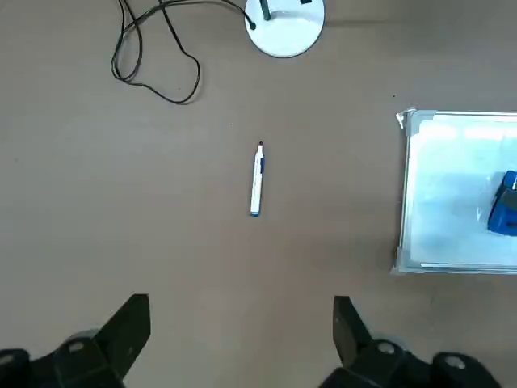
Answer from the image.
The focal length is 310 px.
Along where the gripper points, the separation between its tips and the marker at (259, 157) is 0.43 m.
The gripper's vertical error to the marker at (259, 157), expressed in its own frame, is 0.07 m up.
